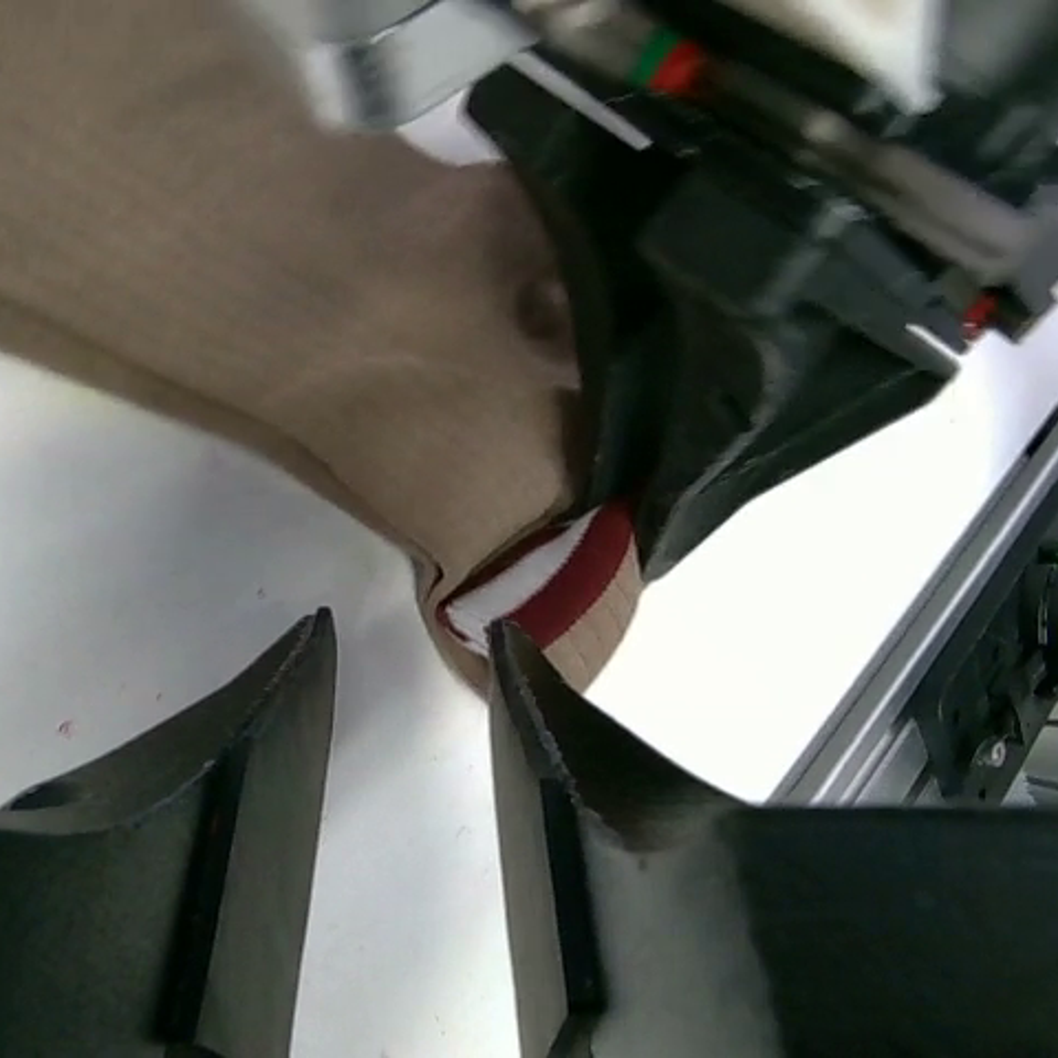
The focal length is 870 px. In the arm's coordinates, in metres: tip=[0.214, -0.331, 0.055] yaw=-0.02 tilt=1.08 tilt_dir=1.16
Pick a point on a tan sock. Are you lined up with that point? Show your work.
Tan sock: at (82, 177)
Going straight down, the gripper lands at: (299, 628)
Gap right in the picture ≈ -0.049 m
Gap up in the picture ≈ 0.084 m
Picture right, in the arm's axes = (cos(yaw), sin(yaw)) = (cos(-0.02), sin(-0.02)) = (1.000, -0.020)
Picture up, in the arm's axes = (-sin(yaw), cos(yaw)) = (0.020, 1.000)
Move = gap right · picture right + gap up · picture up = -0.049 · (1.000, -0.020) + 0.084 · (0.020, 1.000) = (-0.047, 0.085) m
Goal = tip + move = (0.214, -0.331) + (-0.047, 0.085) = (0.167, -0.246) m
Length of the move = √((-0.047)² + 0.085²) = 0.097 m
Lined up (within 0.02 m)? 0.097 ≥ 0.02, so no
